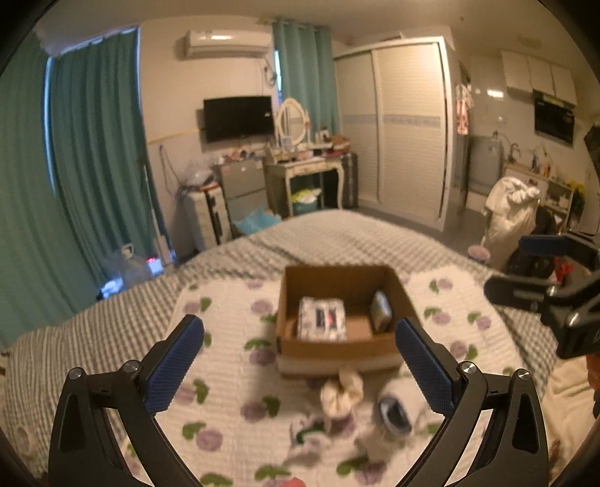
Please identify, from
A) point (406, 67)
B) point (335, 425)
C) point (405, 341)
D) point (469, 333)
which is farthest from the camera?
point (406, 67)

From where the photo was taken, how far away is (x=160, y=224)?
1866mm

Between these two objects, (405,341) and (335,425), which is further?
(335,425)

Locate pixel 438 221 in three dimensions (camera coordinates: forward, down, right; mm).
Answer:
(2081, -316, 1479)

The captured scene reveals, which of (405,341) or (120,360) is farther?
(120,360)

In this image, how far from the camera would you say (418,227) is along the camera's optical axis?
2174mm

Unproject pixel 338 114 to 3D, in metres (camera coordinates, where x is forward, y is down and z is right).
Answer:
(2.564, -1.755, 0.530)

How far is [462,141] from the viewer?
1924 mm

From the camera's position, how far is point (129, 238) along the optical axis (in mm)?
1718

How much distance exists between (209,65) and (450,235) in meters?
2.933

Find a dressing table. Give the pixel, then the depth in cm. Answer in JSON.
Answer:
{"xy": [311, 169], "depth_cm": 218.9}

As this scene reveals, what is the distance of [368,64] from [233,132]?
1737mm

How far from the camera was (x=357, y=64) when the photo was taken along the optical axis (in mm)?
2012

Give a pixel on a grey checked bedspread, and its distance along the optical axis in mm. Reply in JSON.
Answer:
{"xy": [338, 236], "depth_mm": 728}

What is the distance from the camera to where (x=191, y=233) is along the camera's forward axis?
2.071 m

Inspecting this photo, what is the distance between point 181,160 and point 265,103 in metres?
1.013

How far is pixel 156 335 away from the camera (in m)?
0.405

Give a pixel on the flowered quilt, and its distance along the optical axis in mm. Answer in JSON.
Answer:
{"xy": [233, 375], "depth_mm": 358}

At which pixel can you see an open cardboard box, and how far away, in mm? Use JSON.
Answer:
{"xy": [339, 352], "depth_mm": 295}

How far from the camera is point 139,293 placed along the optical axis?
513mm

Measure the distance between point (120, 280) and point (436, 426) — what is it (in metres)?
2.049
